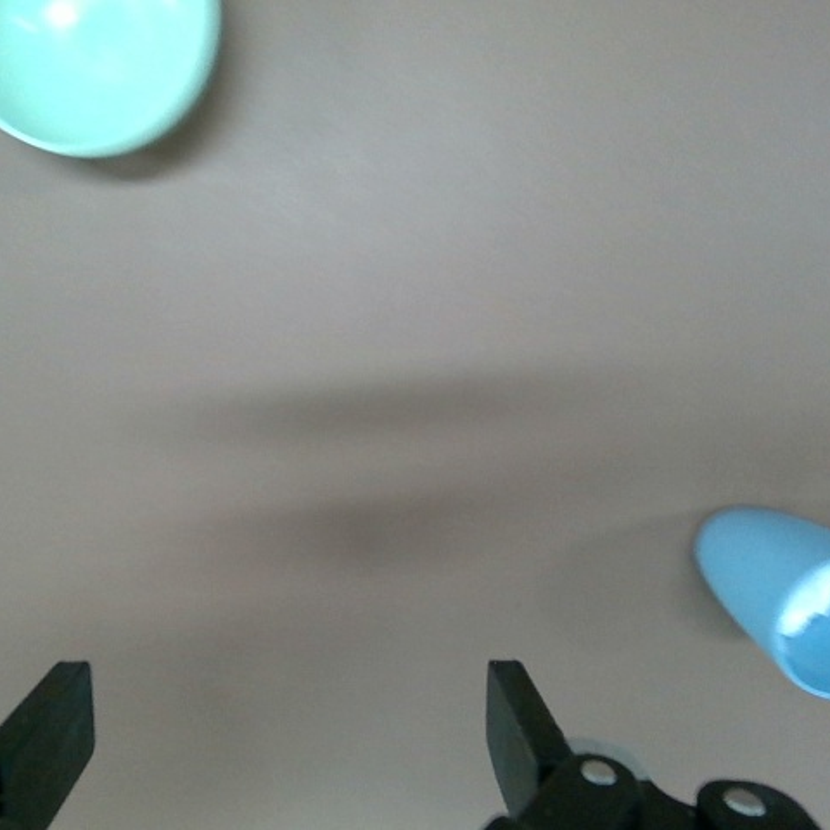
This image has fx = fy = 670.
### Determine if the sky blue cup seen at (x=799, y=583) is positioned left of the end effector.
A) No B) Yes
A

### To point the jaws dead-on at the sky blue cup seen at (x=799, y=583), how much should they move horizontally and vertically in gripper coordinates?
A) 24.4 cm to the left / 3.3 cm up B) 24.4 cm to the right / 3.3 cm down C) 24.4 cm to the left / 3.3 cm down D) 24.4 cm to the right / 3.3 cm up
B

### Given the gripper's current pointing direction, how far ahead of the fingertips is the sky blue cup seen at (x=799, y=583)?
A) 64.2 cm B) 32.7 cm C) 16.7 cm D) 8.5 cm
C

